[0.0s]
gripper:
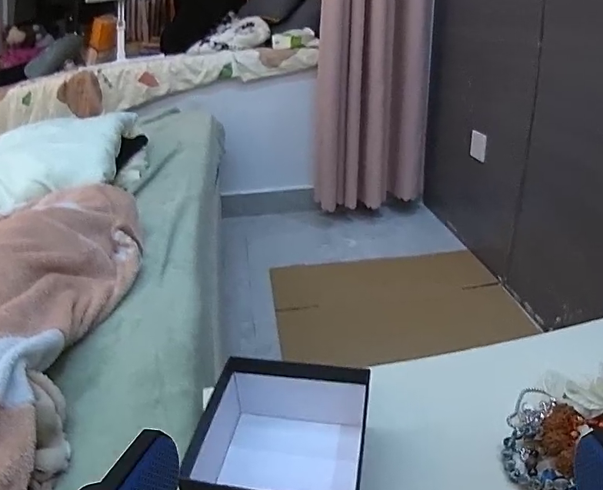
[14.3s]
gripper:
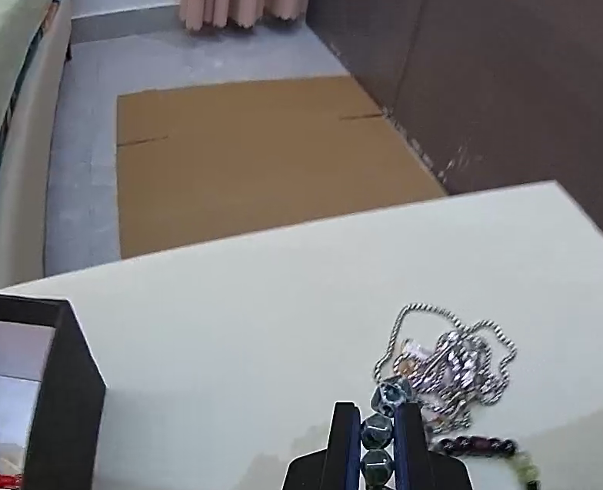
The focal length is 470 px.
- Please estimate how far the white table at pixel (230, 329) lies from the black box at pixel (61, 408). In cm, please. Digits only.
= 9.2
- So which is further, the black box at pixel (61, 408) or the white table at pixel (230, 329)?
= white table
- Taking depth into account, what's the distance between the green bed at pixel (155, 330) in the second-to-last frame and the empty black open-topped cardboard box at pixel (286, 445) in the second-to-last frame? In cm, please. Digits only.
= 21.9
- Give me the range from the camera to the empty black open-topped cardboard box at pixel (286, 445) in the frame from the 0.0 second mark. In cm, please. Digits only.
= 32.8
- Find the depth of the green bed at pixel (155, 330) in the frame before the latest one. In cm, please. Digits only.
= 48.3
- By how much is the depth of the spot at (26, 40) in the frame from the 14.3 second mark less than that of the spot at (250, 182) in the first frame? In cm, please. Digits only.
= 121.9
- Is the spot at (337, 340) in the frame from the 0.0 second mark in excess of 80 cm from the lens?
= yes
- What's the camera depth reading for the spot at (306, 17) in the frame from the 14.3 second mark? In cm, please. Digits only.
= 159.7
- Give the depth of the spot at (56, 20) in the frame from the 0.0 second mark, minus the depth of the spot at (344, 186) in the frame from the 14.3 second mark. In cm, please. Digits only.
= 113.1
